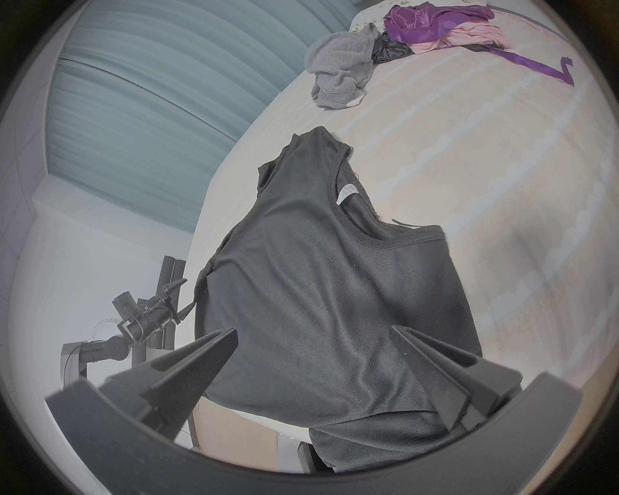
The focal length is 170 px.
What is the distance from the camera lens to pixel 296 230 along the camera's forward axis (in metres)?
0.236

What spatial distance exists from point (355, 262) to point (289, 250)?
10.5 cm

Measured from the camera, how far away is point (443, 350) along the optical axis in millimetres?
54

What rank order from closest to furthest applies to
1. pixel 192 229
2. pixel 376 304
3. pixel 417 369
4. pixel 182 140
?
pixel 417 369 → pixel 376 304 → pixel 182 140 → pixel 192 229

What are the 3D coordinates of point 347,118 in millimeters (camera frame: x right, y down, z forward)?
(68, -227, 244)

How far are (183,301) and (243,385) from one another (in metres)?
0.662

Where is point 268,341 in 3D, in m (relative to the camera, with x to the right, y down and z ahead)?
(-0.055, 0.128, 0.206)

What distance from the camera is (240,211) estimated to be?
0.421 meters

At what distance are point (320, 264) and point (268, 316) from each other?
0.360 feet

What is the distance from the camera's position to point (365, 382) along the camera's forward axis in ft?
0.371

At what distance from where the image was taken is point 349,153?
21.4 cm

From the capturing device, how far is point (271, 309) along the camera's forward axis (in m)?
0.221

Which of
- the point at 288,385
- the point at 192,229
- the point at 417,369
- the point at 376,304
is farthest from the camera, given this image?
the point at 192,229

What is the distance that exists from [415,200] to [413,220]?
0.021m

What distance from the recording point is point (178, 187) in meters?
1.534

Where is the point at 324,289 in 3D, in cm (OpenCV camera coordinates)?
(1.7, 4.4, 17.5)

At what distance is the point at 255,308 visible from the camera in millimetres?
246

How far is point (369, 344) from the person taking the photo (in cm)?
12.6

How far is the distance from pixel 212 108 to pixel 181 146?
48.8 cm

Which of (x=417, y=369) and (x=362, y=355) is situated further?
(x=362, y=355)

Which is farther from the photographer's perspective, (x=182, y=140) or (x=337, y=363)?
(x=182, y=140)

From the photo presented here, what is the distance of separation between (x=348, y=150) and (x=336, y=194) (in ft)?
0.236

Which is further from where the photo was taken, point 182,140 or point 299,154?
point 182,140
